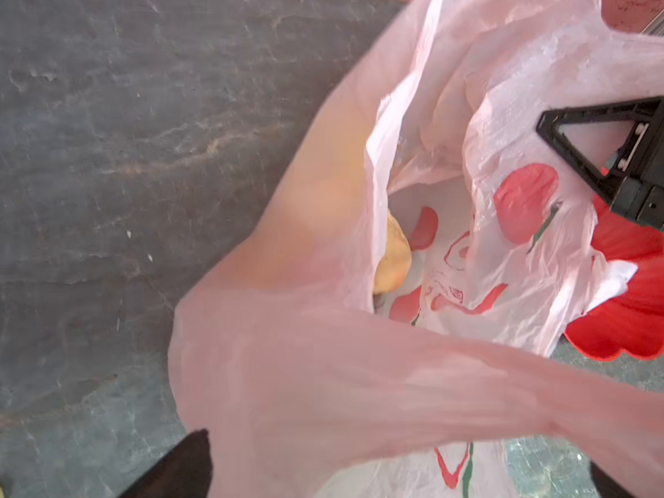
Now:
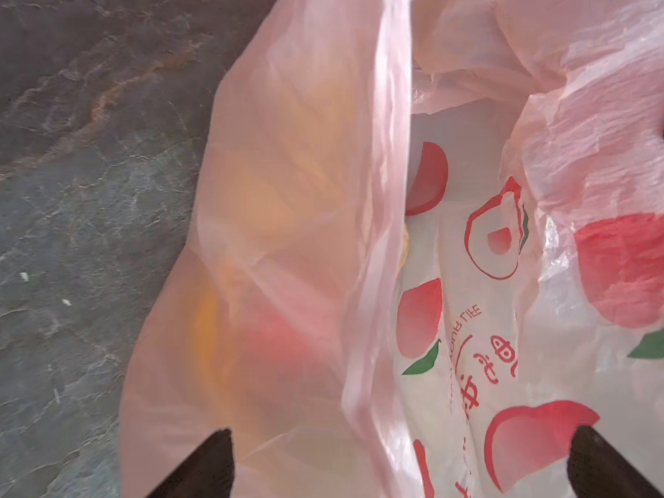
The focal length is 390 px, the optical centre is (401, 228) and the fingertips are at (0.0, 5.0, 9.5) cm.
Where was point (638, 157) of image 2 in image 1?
[526, 143]
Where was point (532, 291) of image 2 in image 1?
[473, 242]
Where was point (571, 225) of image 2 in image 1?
[492, 186]
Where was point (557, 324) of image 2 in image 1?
[487, 257]
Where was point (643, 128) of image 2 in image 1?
[526, 128]
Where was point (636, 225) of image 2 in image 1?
[527, 171]
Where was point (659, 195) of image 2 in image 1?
[537, 157]
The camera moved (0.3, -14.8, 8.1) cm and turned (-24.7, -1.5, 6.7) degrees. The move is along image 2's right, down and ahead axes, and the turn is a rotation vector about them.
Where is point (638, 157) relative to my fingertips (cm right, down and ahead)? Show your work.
In image 1: (526, 143)
Lens distortion: small
Corrected for the turn = (526, 143) rotated by (24.7, 1.5, -6.7) degrees = (543, -88)
Parallax in y = -88 - 157 = -245 px
Pixels from centre = -88 - 228 = -316 px
Depth = (focal length · move down - pixels from centre · move ahead) / parallax = (390 · (-14.8) - (-316) · 8.1) / (-245) = (-5772 - (-2559.6)) / (-245) = -3212.4 / (-245) = 13.1 cm
Right of the camera ≈ 8.0 cm
Down from the camera ≈ -2.2 cm
Offset = (right, down, depth) - fingertips = (8.0, -2.2, 13.1) - (0.0, 5.0, 9.5) = (8.0, -7.2, 3.6) cm
Is that point where the fingertips would close? no
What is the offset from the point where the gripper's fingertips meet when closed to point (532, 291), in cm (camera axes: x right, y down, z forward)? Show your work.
In image 1: (473, 242)
Lens distortion: small
Corrected for the turn = (473, 242) rotated by (24.7, 1.5, -6.7) degrees = (481, 55)
Parallax in y = 55 - 291 = -236 px
Pixels from centre = 55 - 228 = -173 px
Depth = (focal length · move down - pixels from centre · move ahead) / parallax = (390 · (-14.8) - (-173) · 8.1) / (-236) = (-5772 - (-1401.3)) / (-236) = -4370.7 / (-236) = 18.5 cm
Right of the camera ≈ 6.2 cm
Down from the camera ≈ 2.8 cm
Offset = (right, down, depth) - fingertips = (6.2, 2.8, 18.5) - (0.0, 5.0, 9.5) = (6.2, -2.2, 9.0) cm
Is that point where the fingertips would close? no
